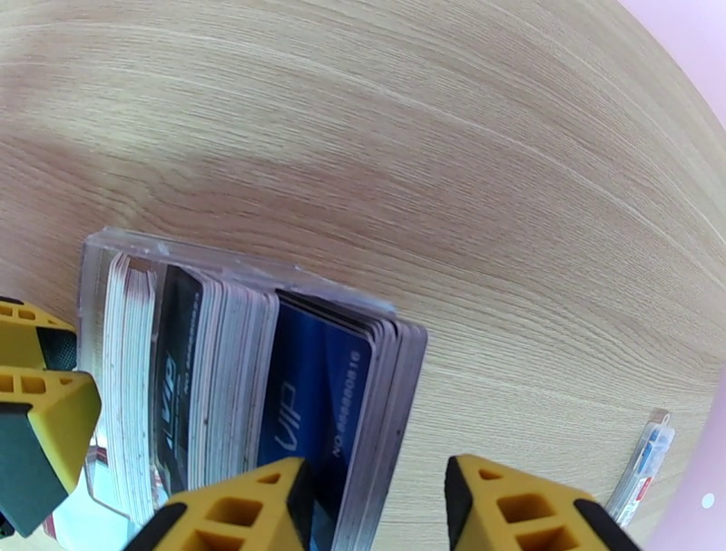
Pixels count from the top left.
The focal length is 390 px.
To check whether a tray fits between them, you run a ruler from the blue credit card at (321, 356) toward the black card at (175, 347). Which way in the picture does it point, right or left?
left
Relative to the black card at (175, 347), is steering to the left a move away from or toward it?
toward
